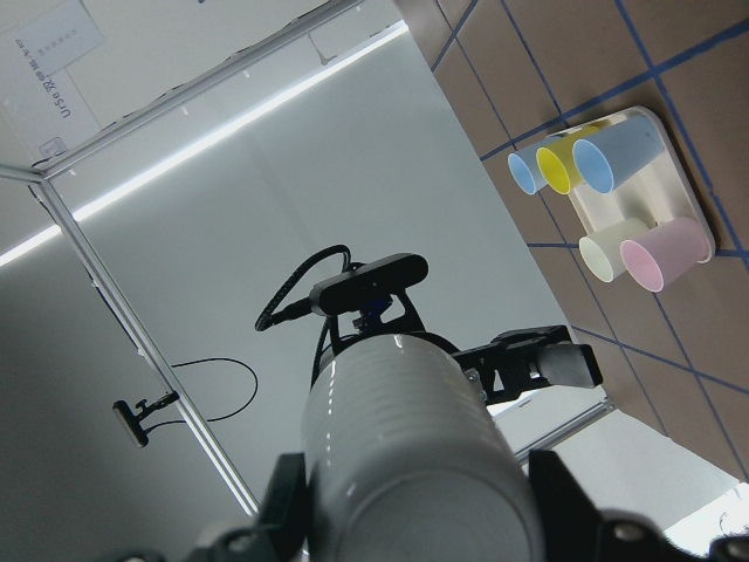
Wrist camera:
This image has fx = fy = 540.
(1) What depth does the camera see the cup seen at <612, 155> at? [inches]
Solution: The cup seen at <612, 155> lies at roughly 25.2 in from the camera.
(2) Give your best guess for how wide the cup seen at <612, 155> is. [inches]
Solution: The width of the cup seen at <612, 155> is 2.5 in.
